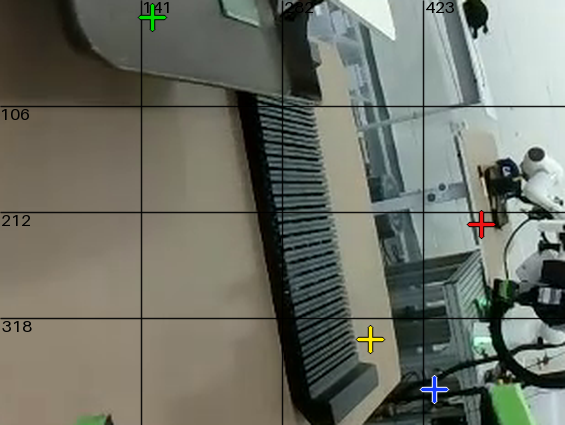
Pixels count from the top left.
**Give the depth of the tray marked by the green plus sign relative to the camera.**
approximately 50.6 cm

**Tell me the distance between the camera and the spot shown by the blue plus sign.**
approximately 267.9 cm

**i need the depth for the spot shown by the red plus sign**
approximately 250.2 cm

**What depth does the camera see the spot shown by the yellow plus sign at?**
approximately 100.3 cm

